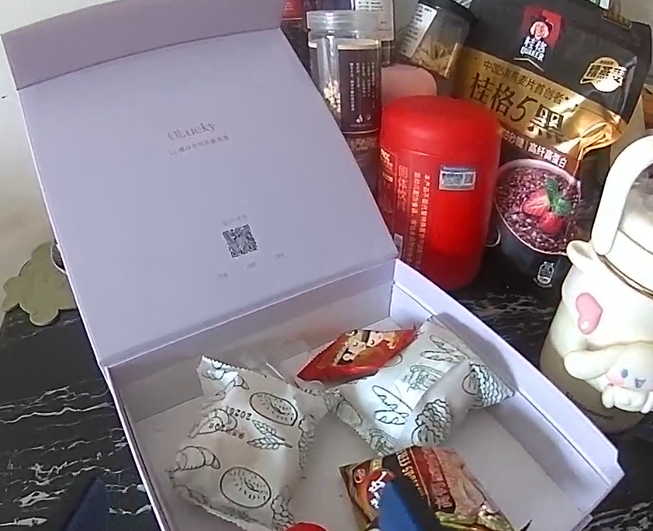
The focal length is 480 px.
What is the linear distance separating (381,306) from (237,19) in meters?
0.26

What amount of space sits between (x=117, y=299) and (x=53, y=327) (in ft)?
0.53

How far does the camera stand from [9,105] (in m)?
0.41

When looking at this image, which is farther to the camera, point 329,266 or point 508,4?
point 508,4

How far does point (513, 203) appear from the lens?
0.41 meters

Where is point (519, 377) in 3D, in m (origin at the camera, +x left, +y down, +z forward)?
(-0.123, 0.064, 0.275)

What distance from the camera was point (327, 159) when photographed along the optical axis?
1.170 feet

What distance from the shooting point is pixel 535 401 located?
266mm

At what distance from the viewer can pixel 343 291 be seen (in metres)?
0.34

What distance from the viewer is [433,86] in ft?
1.47

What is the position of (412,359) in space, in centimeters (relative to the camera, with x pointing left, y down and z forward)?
(-5.2, 5.4, 27.7)

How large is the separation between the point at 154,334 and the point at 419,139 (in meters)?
0.23

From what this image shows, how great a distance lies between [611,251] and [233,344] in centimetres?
24.6

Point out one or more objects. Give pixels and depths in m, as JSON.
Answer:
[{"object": "dark marble table", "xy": [59, 414], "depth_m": 0.297}]

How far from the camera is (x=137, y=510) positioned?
0.783 ft

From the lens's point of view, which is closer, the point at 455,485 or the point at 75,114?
the point at 455,485

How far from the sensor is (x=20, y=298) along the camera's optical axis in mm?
414

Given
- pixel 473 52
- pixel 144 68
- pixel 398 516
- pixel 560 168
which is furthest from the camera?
pixel 473 52
